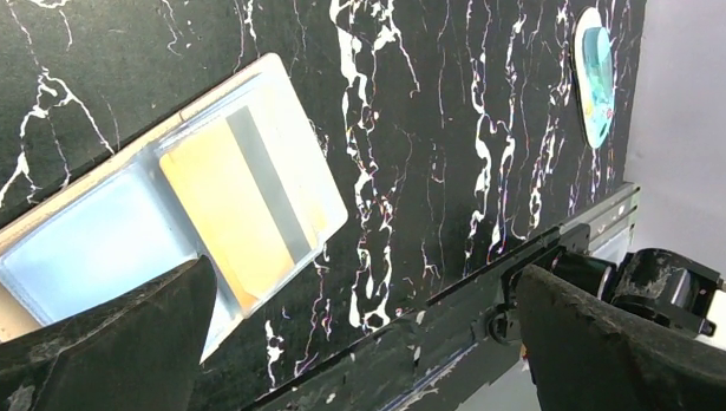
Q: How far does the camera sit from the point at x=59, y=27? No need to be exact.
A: The camera is 18 cm from the point at x=59, y=27.
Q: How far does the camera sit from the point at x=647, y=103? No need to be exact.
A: The camera is 70 cm from the point at x=647, y=103.
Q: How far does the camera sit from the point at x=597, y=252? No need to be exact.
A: The camera is 67 cm from the point at x=597, y=252.
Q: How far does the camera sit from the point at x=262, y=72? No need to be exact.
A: The camera is 24 cm from the point at x=262, y=72.
